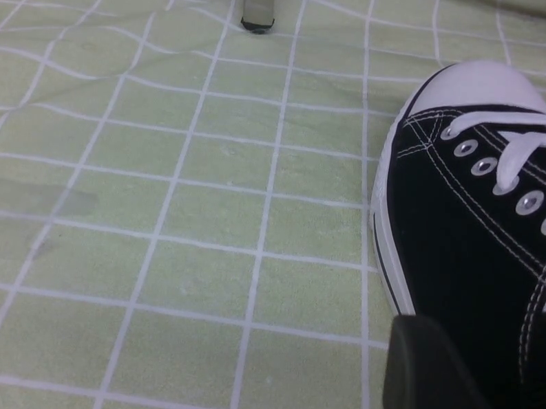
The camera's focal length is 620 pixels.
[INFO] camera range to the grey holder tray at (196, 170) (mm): Can't see any grey holder tray
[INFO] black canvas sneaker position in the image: (461, 242)
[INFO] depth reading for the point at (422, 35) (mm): 440
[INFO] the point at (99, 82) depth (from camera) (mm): 365
